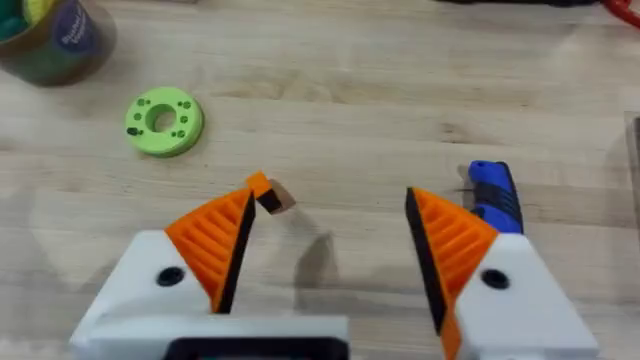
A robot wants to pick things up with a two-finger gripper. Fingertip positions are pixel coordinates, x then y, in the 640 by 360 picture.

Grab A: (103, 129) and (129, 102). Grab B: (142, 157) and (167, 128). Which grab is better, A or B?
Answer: B

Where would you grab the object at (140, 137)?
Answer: [[176, 161], [195, 95]]

